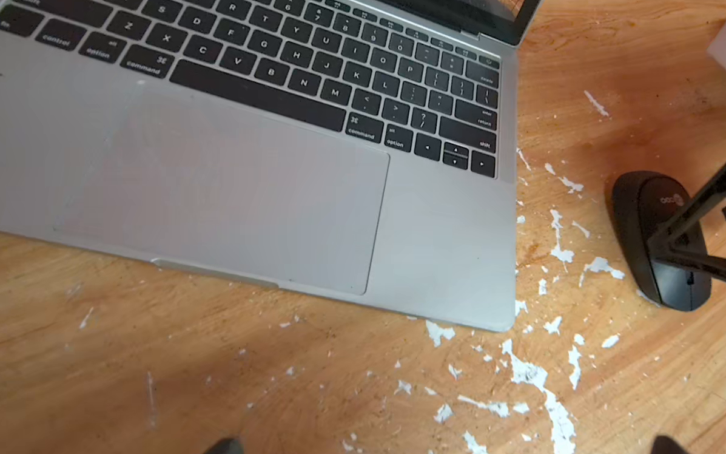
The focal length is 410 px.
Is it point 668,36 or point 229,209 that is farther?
point 668,36

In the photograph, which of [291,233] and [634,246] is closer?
[291,233]

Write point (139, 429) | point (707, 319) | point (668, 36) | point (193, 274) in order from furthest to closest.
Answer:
point (668, 36) → point (707, 319) → point (193, 274) → point (139, 429)

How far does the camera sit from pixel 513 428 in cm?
20.2

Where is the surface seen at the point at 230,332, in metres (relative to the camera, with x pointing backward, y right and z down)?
(-0.205, -0.059, 0.046)

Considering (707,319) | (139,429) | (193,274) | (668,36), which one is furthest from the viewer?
(668,36)

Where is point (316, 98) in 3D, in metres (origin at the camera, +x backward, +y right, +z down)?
(-0.259, -0.025, -0.074)

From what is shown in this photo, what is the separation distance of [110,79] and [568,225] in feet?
0.913

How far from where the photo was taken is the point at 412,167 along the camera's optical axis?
248mm

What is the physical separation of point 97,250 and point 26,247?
0.095ft

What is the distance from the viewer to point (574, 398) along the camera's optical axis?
0.213 meters

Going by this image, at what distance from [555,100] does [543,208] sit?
10.0 cm

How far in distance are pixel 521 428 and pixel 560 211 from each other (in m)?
0.137

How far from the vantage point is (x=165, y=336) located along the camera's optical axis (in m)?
0.201

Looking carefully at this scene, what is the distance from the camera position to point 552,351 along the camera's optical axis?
0.222 metres

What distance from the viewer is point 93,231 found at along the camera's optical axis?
0.680 ft

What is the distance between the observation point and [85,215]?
0.209 metres

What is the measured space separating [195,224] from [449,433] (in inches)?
6.15

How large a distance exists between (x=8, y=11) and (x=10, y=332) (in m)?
0.154

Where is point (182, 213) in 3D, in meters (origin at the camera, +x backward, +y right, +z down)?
(-0.216, -0.083, -0.006)

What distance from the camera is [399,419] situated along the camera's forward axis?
0.650ft

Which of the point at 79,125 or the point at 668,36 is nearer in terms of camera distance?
the point at 79,125

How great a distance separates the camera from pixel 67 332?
197 millimetres
